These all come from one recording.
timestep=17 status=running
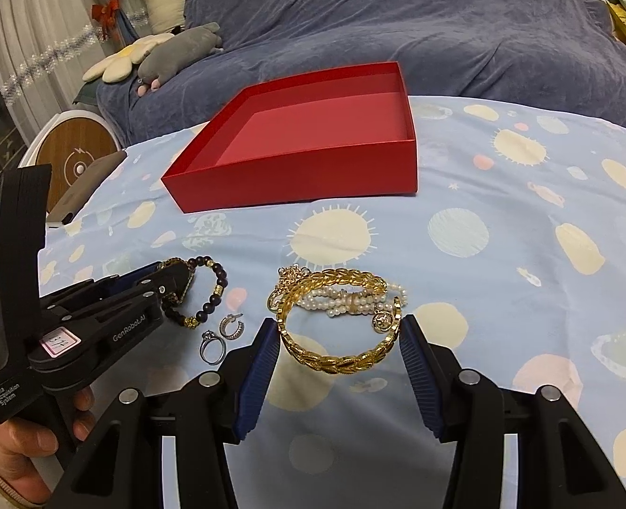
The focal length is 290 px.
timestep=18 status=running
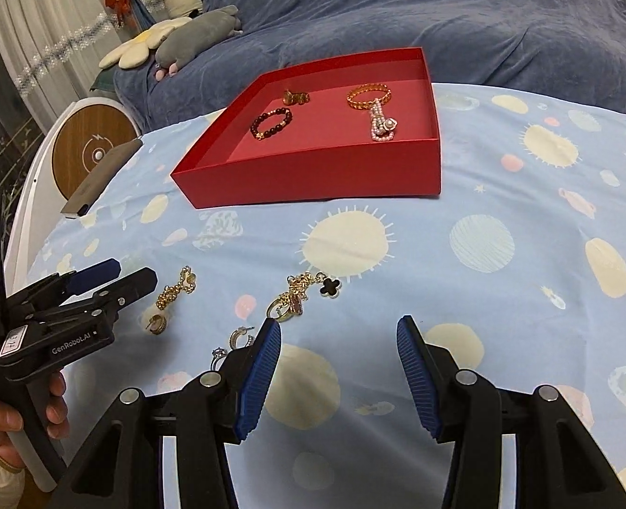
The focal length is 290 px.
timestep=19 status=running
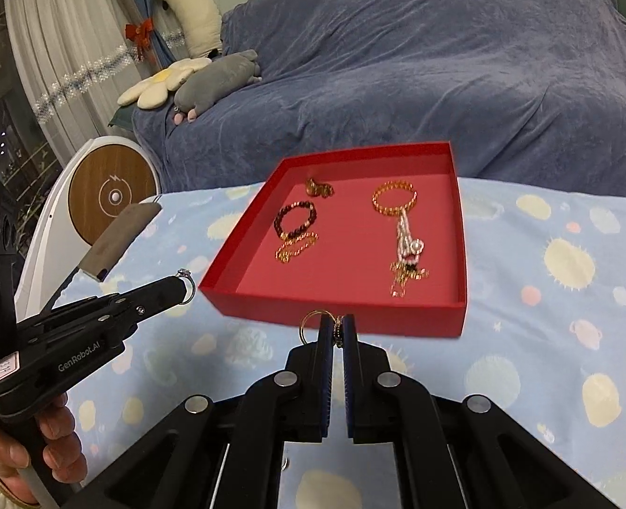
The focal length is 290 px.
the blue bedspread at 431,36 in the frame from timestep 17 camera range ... 59 cm
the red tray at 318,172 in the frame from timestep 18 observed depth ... 21 cm
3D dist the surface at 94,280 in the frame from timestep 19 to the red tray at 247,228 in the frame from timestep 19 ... 38 cm
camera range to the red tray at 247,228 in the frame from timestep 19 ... 34 cm
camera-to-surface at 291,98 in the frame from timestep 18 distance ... 36 cm
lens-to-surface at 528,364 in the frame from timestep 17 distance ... 12 cm
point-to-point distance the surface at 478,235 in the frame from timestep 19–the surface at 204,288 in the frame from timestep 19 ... 28 cm
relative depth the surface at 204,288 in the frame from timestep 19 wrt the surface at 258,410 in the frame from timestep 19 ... 20 cm
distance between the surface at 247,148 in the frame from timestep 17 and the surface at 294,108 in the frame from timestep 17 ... 11 cm
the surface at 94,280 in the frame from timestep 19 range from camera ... 45 cm
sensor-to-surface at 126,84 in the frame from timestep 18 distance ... 93 cm
